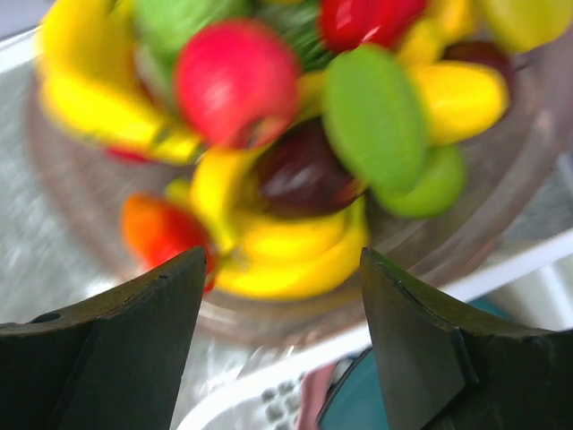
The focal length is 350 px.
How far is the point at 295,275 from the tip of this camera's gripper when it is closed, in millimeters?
152

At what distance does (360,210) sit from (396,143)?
0.12 metres

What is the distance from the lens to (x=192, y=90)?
0.20 m

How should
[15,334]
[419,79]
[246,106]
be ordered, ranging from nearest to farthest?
1. [15,334]
2. [246,106]
3. [419,79]

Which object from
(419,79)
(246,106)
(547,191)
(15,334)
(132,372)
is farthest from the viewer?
(547,191)

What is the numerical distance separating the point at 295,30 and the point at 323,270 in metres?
0.21

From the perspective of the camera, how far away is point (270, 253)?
290 millimetres

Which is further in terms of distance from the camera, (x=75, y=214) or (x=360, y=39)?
(x=75, y=214)

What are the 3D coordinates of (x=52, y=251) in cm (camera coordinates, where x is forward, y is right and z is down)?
(38.9, -27.0, 4.3)

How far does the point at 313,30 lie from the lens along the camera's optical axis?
293 millimetres

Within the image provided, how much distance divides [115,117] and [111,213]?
0.414ft

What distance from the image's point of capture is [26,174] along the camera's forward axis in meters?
0.39

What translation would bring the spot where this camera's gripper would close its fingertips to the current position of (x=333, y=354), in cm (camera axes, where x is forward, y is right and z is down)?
(6.4, 3.0, 6.7)

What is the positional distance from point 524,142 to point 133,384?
0.950 ft

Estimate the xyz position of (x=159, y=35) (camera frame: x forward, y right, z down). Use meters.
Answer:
(0.222, -0.085, -0.113)

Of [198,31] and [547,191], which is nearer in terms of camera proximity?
[198,31]

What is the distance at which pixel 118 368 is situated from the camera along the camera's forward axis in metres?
0.08

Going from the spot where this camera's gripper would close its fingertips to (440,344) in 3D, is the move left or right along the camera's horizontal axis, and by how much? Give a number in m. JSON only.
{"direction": "right", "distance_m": 0.034}

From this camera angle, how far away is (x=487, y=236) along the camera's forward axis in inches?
9.99

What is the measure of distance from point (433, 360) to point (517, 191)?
23.1 cm

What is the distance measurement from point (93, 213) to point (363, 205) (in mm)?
235

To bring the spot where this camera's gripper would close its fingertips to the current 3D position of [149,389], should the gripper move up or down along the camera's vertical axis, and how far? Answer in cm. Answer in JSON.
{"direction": "down", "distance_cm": 3.0}

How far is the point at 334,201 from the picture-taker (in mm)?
265

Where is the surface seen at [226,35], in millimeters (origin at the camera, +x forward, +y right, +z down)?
(197, -37, -100)

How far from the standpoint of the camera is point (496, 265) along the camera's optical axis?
21.2 cm

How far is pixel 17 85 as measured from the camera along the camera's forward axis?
39.4cm

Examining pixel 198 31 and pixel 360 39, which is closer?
pixel 198 31
